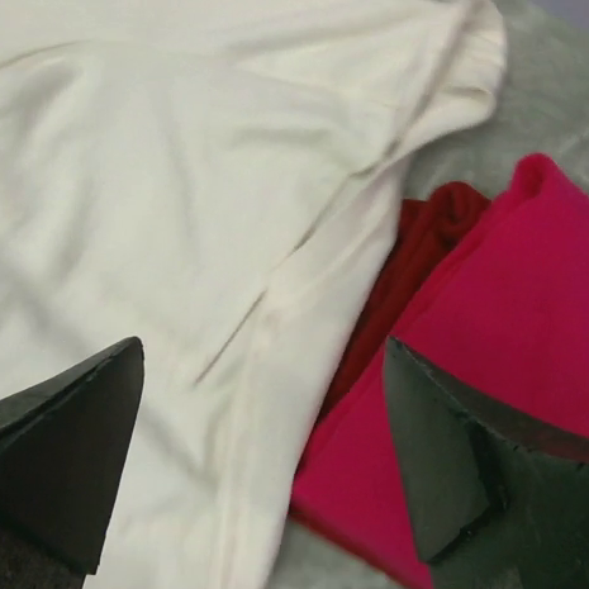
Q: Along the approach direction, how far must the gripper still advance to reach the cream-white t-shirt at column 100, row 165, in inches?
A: Roughly 5.9 inches
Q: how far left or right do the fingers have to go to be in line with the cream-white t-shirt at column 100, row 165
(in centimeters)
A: Left: 9.6 centimeters
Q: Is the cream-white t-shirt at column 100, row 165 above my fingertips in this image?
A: Yes
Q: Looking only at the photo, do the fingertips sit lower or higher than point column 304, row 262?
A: Lower
